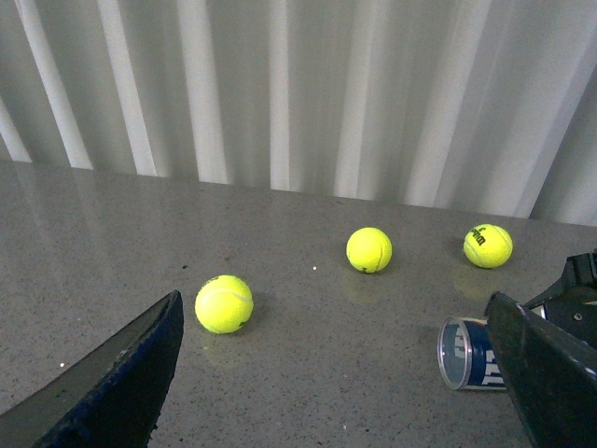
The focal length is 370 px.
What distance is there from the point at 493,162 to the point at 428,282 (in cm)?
30.7

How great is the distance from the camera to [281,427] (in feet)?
1.149

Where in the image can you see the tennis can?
(471, 353)

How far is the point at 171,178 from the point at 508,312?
2.641 ft

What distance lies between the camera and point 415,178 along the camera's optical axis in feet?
2.362

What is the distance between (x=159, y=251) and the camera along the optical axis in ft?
1.911

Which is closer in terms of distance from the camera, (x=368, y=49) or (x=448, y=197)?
(x=368, y=49)

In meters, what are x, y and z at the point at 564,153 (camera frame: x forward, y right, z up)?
(0.677, 0.490, 0.139)

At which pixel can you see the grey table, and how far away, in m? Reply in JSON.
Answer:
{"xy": [93, 243], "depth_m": 0.596}

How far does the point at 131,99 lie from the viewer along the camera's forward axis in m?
0.716

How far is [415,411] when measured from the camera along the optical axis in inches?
14.61

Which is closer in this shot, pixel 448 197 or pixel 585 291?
pixel 585 291

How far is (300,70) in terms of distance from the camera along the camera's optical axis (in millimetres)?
651

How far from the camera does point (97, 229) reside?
63.0 centimetres

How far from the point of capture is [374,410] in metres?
0.370

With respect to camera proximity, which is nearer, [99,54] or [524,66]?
[524,66]

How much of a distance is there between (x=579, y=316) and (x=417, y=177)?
46.3 centimetres

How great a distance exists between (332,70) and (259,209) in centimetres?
28.1

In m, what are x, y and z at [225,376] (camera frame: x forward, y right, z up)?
(0.395, -0.077, -0.156)
